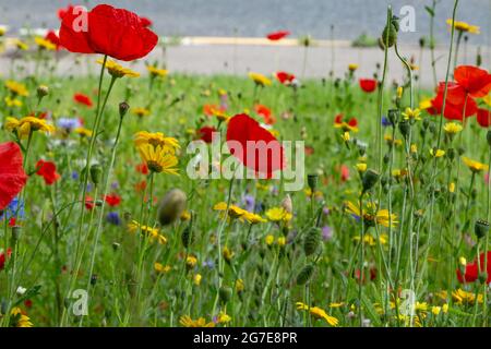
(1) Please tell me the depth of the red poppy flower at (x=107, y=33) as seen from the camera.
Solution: about 89.8 cm
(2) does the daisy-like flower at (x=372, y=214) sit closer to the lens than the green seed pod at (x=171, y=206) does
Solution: no
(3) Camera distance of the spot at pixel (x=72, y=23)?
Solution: about 91.4 cm
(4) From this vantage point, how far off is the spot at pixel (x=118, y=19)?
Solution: about 89.8 cm
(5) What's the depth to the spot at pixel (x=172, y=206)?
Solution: about 70.7 cm
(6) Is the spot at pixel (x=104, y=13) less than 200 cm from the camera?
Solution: yes
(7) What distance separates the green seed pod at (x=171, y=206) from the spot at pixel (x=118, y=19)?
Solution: about 23.5 cm
